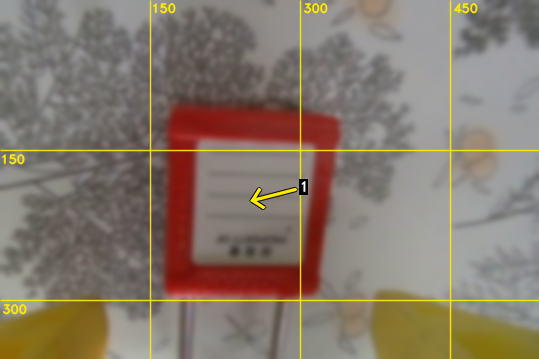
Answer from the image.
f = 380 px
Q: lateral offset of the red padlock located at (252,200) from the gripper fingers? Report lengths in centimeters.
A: right by 0.3 cm
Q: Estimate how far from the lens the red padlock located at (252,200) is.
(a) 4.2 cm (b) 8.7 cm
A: (b)
